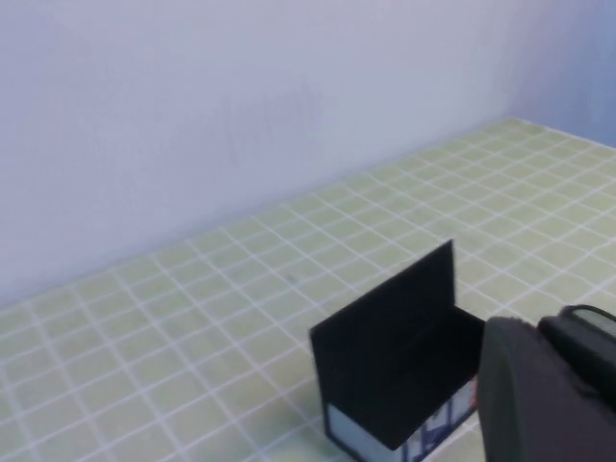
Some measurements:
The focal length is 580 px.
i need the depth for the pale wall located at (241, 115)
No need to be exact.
The pale wall located at (241, 115) sits 28 inches from the camera.
